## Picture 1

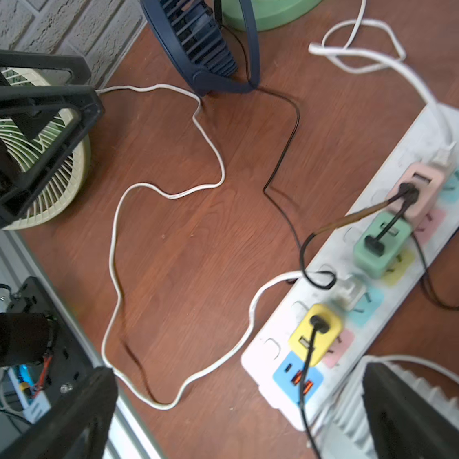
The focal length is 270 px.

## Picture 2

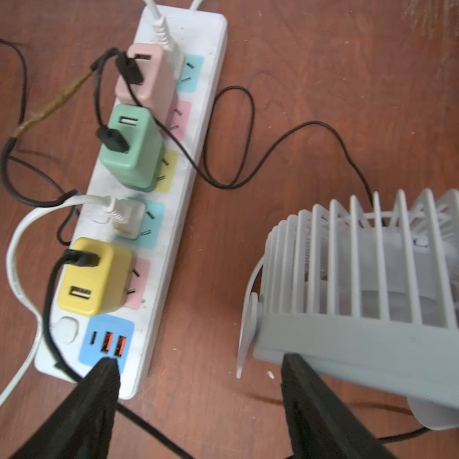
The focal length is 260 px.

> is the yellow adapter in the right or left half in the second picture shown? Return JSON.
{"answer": "left"}
